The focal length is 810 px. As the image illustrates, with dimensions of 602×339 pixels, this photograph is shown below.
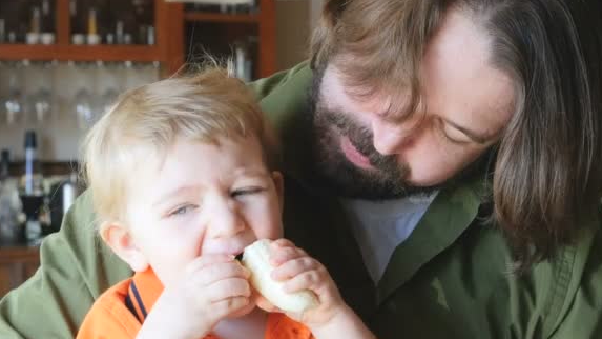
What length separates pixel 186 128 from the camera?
3.56ft

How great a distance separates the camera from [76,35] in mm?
3756

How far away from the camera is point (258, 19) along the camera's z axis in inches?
156

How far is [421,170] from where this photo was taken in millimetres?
1237

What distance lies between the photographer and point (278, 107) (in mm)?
1367

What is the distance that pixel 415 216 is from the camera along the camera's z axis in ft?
4.41

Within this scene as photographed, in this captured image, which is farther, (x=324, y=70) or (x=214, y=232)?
(x=324, y=70)

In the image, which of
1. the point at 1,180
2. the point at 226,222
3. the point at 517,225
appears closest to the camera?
the point at 226,222

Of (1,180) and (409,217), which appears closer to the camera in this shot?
(409,217)

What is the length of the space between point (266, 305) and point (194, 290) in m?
0.10

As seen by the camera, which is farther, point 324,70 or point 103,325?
point 324,70

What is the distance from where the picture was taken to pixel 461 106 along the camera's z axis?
3.68ft

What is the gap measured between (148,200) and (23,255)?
260cm

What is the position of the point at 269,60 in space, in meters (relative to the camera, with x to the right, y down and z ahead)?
(-0.15, -0.53, 3.98)

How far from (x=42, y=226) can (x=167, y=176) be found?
8.94ft

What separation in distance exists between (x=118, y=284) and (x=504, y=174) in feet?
1.94

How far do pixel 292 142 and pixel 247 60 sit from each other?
2.70m

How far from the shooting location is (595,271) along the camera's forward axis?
1.25 metres

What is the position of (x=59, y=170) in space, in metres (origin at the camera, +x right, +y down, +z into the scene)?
(-1.17, 0.00, 3.94)

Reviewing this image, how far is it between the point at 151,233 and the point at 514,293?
1.86ft

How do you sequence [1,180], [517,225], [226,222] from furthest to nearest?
1. [1,180]
2. [517,225]
3. [226,222]

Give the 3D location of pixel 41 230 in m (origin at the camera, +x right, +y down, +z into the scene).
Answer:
(-1.15, 0.27, 3.58)

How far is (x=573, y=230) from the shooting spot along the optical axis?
1.24 meters
